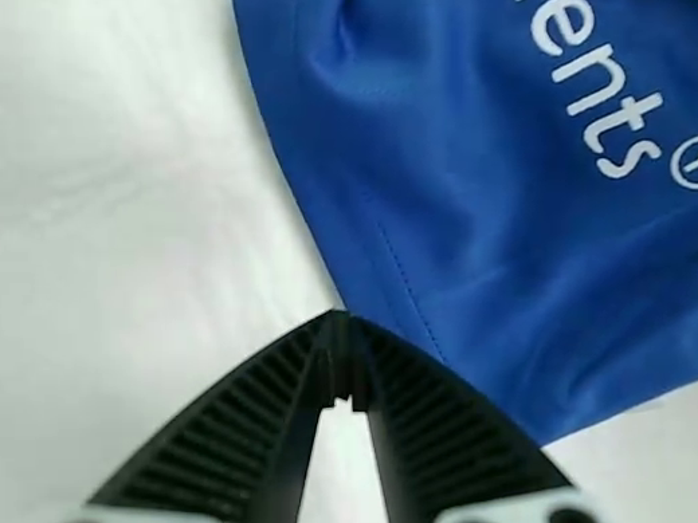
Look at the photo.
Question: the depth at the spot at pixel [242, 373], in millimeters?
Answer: 109 mm

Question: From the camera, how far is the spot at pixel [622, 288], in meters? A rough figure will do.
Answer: 0.16 m

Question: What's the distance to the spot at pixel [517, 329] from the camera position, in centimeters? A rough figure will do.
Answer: 17 cm

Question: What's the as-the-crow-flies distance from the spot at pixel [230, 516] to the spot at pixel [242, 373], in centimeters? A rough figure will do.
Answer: 3 cm

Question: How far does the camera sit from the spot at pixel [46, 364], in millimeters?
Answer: 204 mm

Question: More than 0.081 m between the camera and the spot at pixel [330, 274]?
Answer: yes

